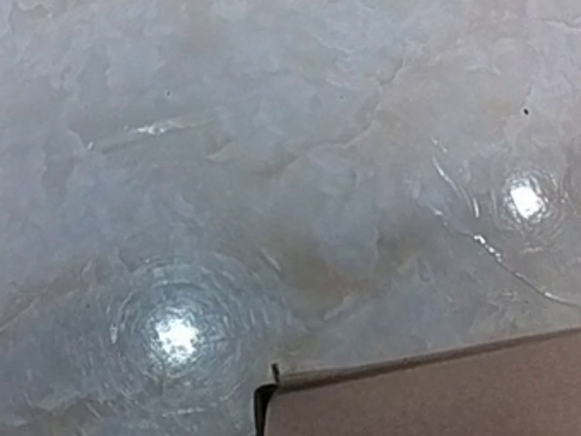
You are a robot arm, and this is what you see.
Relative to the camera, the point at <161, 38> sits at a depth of 10 inches.
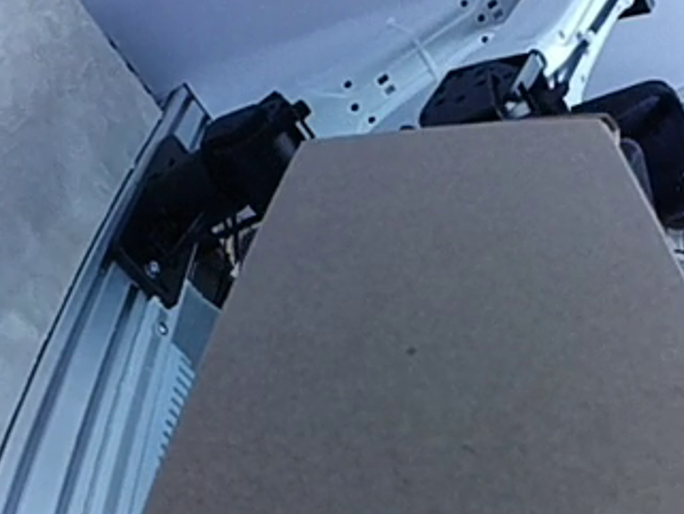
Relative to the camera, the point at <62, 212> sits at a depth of 20 inches.
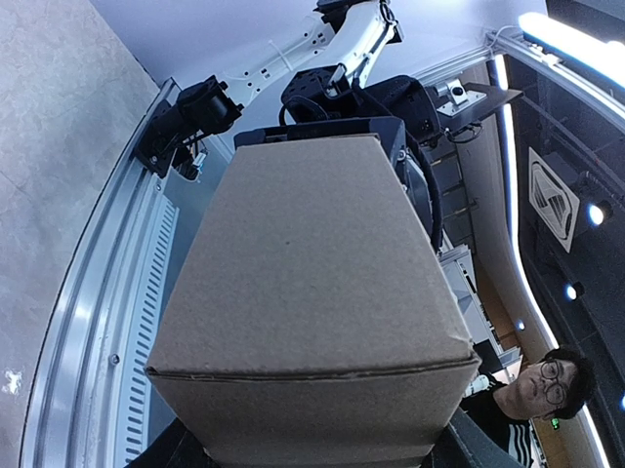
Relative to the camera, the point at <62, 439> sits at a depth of 8 inches.
